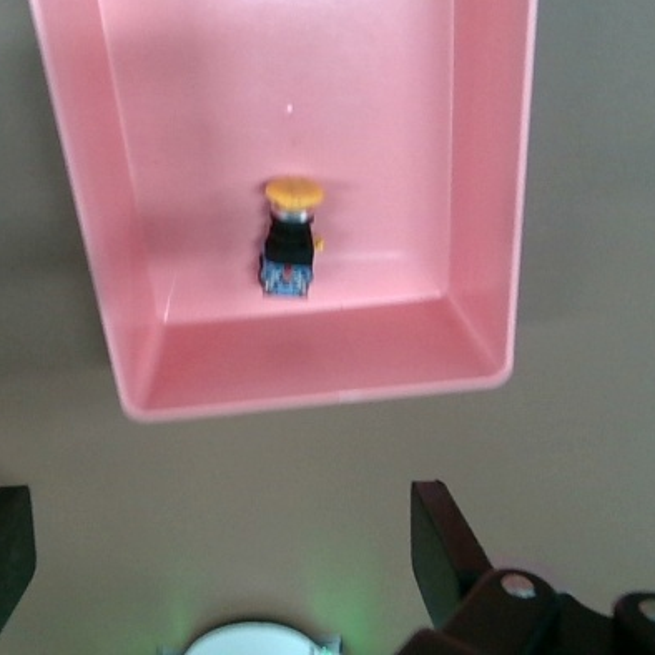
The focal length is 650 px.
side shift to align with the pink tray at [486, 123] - 14 centimeters right.
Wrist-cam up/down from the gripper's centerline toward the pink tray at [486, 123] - Up.
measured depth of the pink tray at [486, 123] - 38 centimeters.
